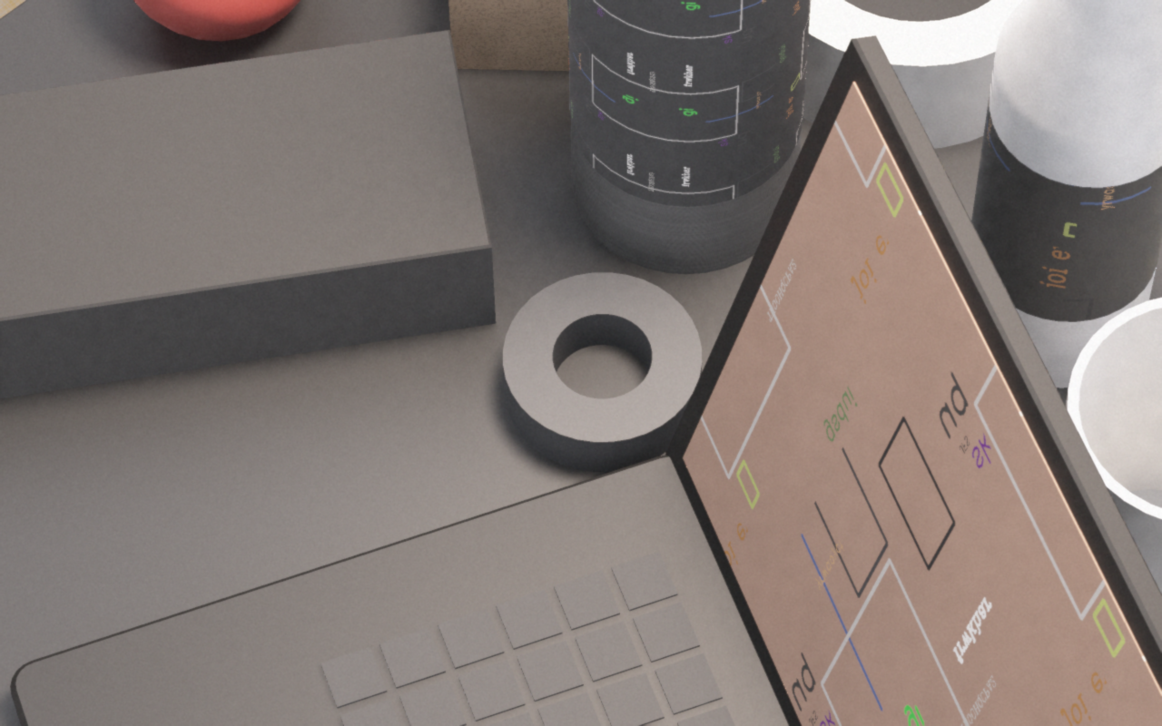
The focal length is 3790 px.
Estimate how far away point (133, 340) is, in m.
1.209
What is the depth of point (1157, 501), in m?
1.197
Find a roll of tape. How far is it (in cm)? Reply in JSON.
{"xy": [595, 322], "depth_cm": 122.2}
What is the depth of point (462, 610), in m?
1.170
